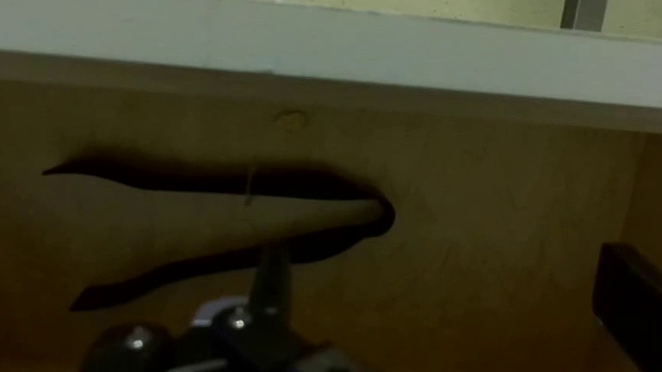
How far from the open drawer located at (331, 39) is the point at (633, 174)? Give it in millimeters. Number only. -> 227
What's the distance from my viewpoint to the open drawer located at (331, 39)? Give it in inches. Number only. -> 5.9
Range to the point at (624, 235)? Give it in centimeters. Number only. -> 31.1
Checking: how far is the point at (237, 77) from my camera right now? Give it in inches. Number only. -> 6.1
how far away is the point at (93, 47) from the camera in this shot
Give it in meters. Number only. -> 0.144
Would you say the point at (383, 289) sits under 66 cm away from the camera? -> yes
